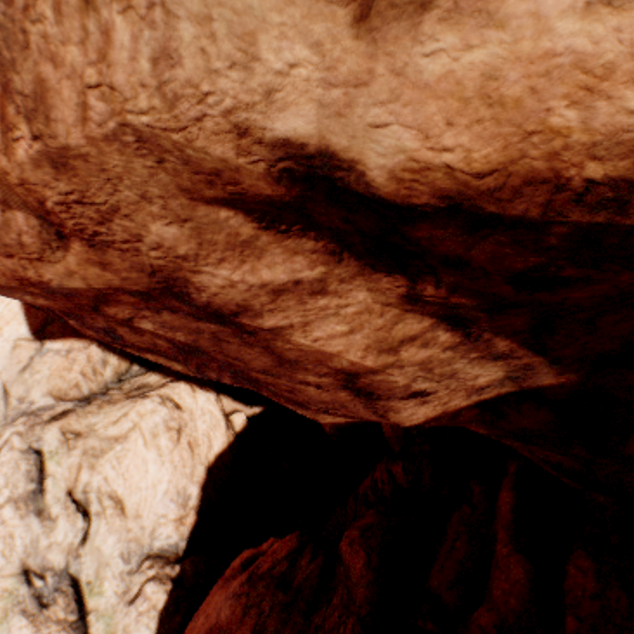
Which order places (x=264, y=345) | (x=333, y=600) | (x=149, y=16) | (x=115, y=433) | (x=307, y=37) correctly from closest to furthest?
(x=307, y=37), (x=149, y=16), (x=264, y=345), (x=333, y=600), (x=115, y=433)

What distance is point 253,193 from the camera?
9.45ft

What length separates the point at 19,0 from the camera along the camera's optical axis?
266 cm

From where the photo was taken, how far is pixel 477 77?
198 cm

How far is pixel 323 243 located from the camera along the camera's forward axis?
3.36 metres

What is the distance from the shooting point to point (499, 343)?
4322 mm

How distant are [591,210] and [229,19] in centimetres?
167

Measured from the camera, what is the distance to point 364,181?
2.53 m

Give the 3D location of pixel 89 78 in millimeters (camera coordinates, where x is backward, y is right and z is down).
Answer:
(-2601, -1073, -1140)

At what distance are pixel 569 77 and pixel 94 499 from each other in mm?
13730

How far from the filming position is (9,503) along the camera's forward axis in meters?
12.2

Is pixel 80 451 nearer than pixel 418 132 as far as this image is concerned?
No

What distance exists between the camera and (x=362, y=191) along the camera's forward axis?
258 centimetres

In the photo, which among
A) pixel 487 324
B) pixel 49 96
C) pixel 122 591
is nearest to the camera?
pixel 49 96

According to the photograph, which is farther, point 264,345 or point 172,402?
point 172,402

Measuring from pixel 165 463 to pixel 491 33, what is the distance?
13391 millimetres

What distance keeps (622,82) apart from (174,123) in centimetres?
188

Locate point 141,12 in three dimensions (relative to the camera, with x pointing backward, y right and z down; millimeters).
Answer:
(-2383, -770, -1348)

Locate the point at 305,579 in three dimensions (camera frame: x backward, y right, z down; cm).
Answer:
(-990, -16, 444)

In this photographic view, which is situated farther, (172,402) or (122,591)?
(172,402)

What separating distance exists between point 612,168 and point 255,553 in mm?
11181

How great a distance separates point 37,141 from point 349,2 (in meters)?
1.78

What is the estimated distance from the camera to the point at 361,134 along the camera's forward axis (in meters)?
2.34
